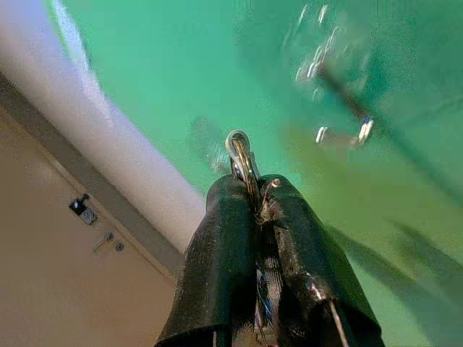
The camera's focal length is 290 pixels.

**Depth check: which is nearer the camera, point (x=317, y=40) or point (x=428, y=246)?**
point (x=317, y=40)

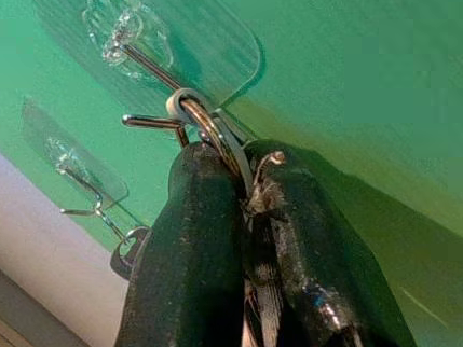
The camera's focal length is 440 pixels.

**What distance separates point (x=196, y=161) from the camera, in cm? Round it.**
9 cm

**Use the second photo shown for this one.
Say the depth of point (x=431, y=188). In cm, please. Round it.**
9 cm

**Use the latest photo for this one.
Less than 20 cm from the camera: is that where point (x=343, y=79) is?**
yes

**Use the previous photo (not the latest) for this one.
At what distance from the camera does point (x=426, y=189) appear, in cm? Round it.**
9 cm

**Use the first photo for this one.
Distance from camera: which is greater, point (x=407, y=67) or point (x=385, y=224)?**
point (x=385, y=224)

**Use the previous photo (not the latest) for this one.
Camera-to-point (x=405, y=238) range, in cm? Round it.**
11 cm

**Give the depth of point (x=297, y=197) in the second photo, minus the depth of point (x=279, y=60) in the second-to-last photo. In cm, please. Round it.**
-3 cm

